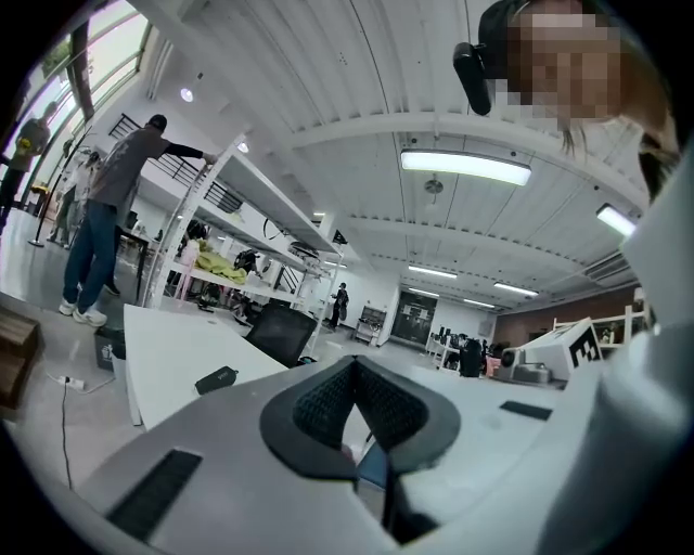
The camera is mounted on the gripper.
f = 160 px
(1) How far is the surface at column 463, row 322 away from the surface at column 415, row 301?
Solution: ~1.68 m.
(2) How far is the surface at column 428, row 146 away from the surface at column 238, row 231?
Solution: ~2.08 m.
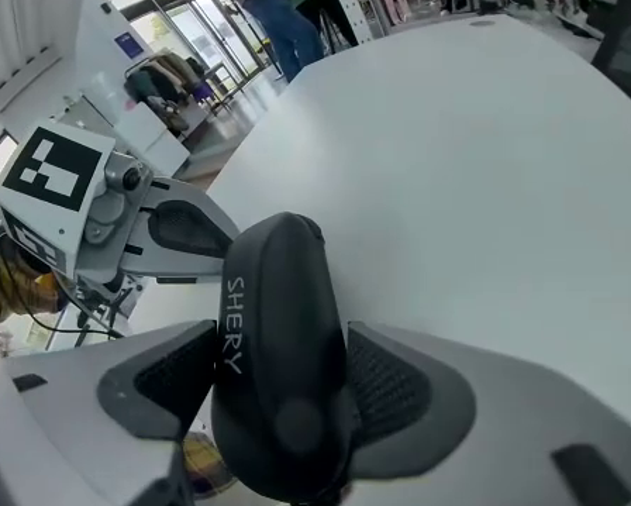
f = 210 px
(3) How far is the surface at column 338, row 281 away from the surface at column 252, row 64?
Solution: ~5.71 m.
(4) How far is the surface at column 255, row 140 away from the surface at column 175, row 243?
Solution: ~0.30 m.
